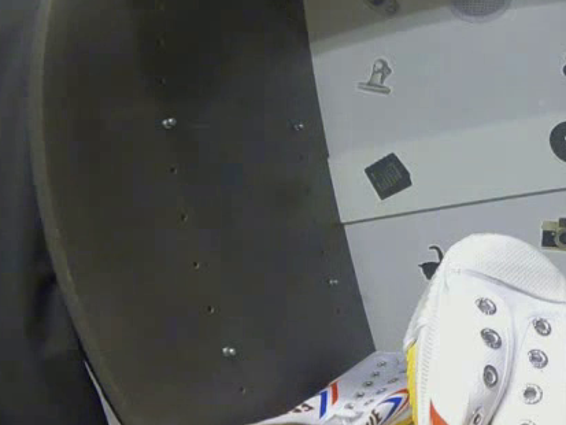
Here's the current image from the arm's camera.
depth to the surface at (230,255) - 0.288 metres
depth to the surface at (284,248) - 0.342 metres
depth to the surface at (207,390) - 0.235 metres
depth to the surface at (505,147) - 0.341 metres
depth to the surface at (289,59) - 0.402 metres
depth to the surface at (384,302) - 0.414 metres
